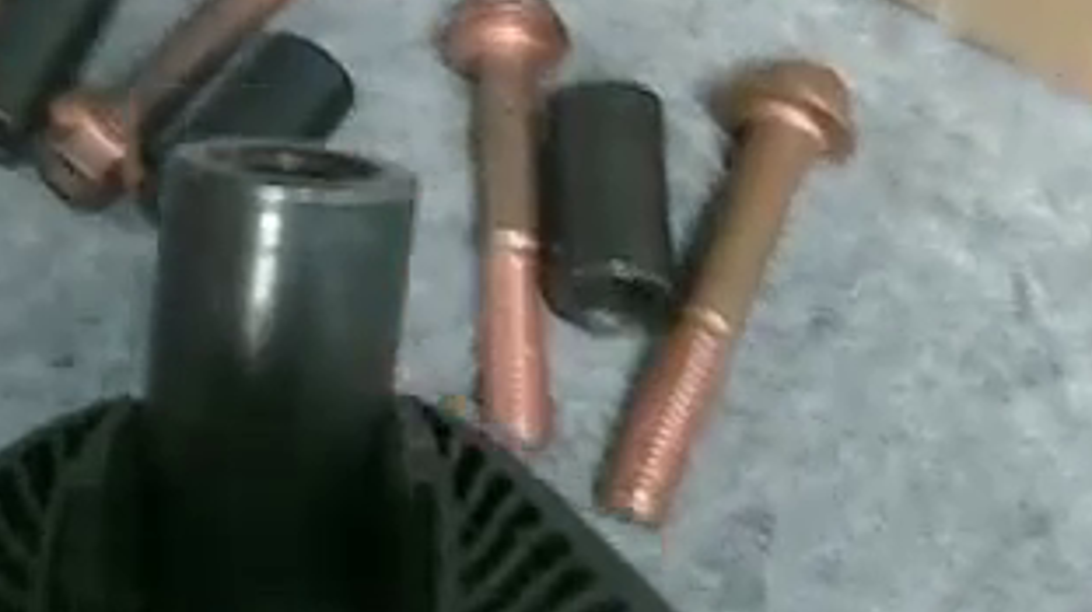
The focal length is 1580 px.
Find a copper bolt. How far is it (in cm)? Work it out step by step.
Pixel: (792, 124)
Edge pixels: (668, 513), (803, 64)
Size in the image = √((803 - 668)² + (513 - 64)²) = 469 px
Actual size ≈ 7.0 cm
Distance from the camera = focal length × actual size / size in the image = 1580 × 7.0 / 469 = 23.6 cm
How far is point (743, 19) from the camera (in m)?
0.262
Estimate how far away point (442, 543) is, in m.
0.106
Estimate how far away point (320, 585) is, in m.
0.115
